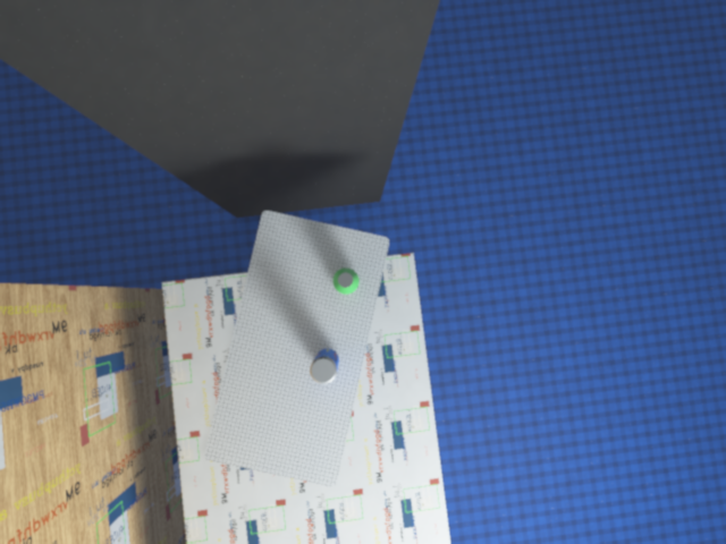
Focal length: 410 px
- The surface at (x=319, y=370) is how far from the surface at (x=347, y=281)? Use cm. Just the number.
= 18.0
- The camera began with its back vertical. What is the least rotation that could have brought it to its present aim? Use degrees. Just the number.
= 86
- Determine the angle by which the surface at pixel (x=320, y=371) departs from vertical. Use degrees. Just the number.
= 90
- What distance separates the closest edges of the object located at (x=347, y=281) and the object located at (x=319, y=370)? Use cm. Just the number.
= 12.6
